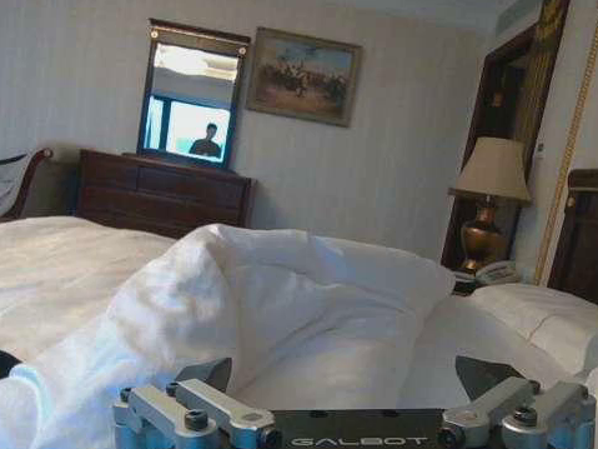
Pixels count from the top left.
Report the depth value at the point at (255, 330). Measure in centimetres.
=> About 61.9 cm.
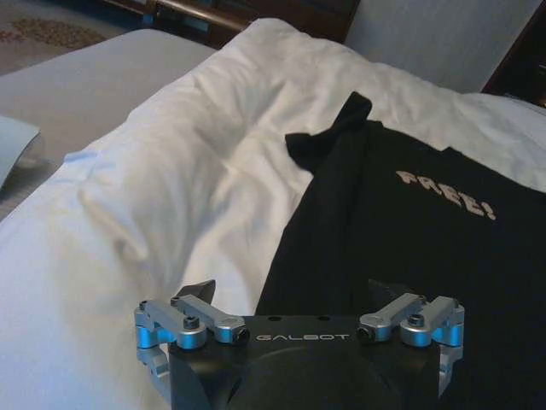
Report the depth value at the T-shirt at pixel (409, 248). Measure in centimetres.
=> About 40.7 cm.
